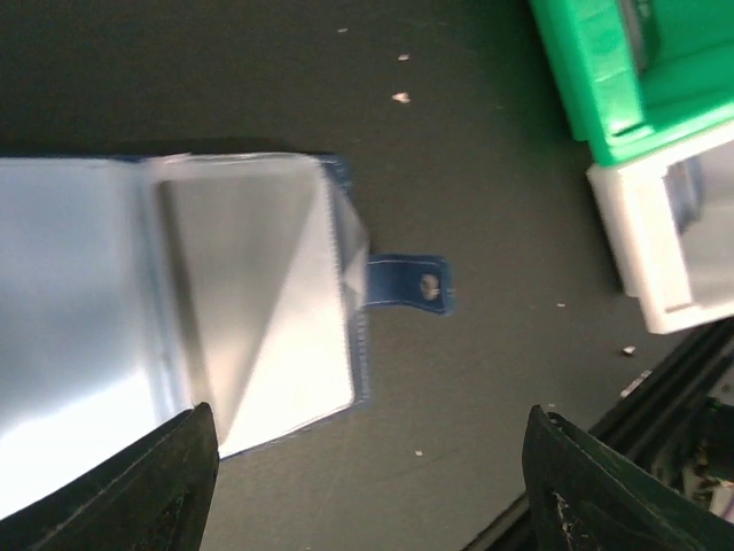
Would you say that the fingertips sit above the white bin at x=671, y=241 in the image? no
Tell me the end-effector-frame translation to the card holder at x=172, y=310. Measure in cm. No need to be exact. 6 cm left; 0 cm up; 4 cm forward
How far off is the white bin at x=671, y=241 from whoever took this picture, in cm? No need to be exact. 26 cm
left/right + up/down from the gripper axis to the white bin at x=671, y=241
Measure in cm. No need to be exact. 18 cm right; 2 cm down
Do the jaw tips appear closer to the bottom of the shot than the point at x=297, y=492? no
